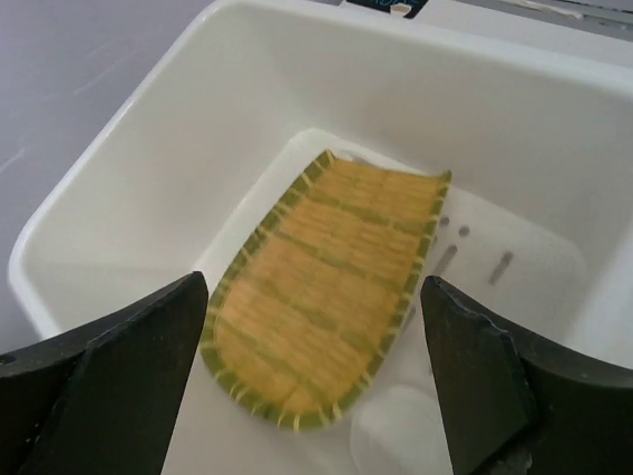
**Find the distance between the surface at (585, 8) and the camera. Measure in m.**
The surface at (585, 8) lies at roughly 0.414 meters from the camera.

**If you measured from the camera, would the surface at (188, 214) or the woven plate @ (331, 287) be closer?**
Measured from the camera, the closer of the surface at (188, 214) and the woven plate @ (331, 287) is the woven plate @ (331, 287).

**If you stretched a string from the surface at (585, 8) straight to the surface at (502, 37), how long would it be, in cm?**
The distance of the surface at (585, 8) from the surface at (502, 37) is about 8.5 centimeters.

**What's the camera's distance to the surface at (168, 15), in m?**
The camera is separated from the surface at (168, 15) by 0.463 meters.

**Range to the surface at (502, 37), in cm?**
The surface at (502, 37) has a depth from the camera of 42.3 centimeters.

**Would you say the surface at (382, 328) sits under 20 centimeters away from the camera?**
no

